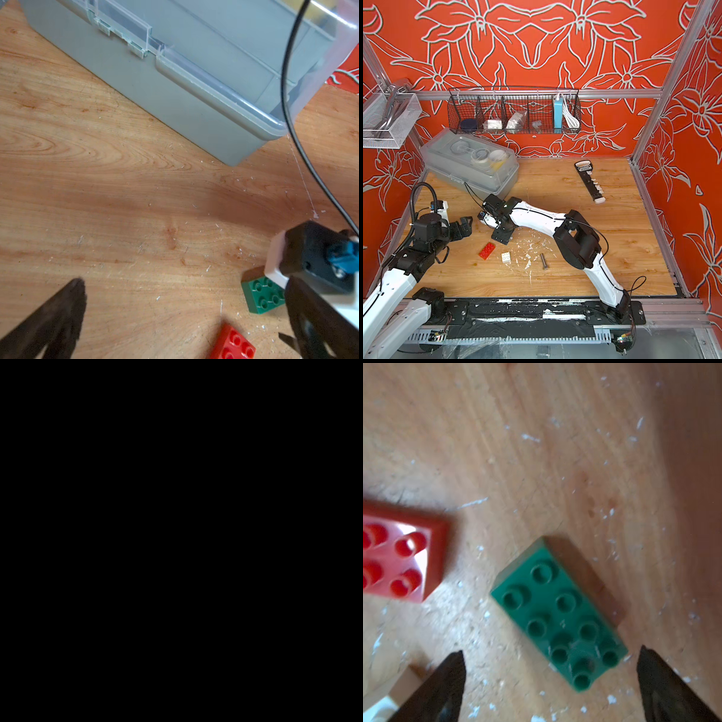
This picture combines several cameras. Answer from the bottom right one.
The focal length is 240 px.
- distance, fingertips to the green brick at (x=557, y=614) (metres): 0.02
